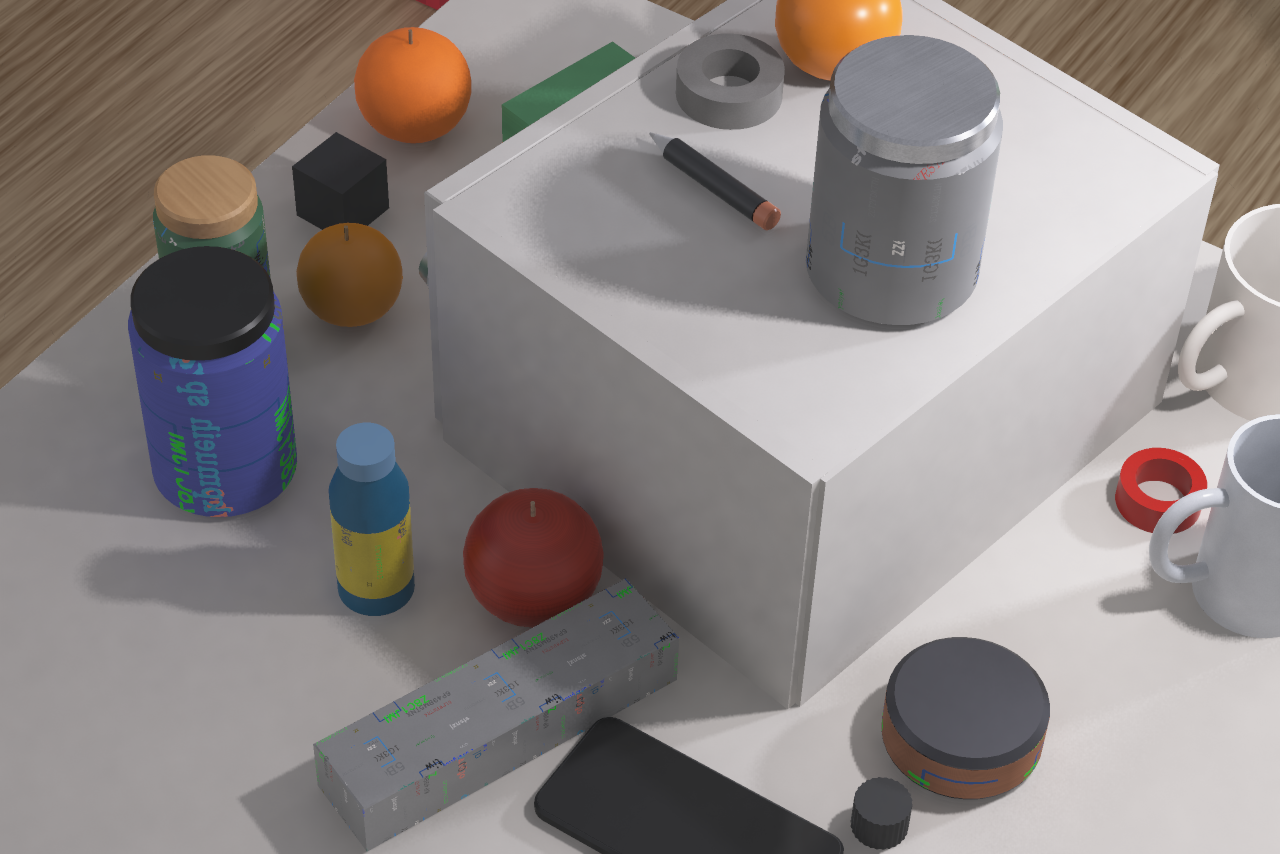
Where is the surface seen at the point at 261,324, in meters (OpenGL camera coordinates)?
(-0.200, 0.054, -1.399)

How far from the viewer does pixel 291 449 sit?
4.877ft

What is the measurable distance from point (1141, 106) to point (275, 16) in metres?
0.968

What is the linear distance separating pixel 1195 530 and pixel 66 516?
2.083 feet

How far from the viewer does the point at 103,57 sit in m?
2.923

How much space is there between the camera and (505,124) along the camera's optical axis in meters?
1.659

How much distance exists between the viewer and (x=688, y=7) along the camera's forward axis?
3.007m

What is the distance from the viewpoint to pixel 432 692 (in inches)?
53.56

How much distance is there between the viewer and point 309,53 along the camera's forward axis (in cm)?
293.6

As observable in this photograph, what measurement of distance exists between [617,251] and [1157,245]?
293mm

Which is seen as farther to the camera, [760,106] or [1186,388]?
[1186,388]

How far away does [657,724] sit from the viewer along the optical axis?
1.397 metres

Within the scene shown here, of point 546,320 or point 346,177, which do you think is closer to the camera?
point 546,320

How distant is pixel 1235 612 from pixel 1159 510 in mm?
77

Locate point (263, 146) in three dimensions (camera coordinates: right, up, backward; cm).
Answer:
(-40.2, 29.9, -283.0)

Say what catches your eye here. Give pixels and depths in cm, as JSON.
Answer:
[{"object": "mug", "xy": [1241, 322], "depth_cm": 151.4}, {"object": "cube", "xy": [340, 184], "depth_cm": 161.5}]

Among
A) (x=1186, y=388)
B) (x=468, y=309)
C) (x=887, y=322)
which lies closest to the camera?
(x=887, y=322)

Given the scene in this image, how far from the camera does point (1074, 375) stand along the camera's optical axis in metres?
1.438
